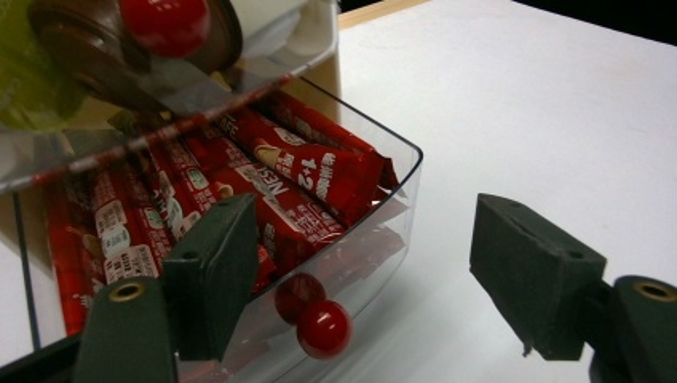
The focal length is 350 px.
1. The point at (478,321) vs the point at (505,160): is the first one farther from the camera?
Nope
2. Does the point at (601,331) sit beyond the 3 cm mark from the camera?
Yep
3. Is the point at (294,177) more in the foreground than the red knob near (323,329)?
Nope
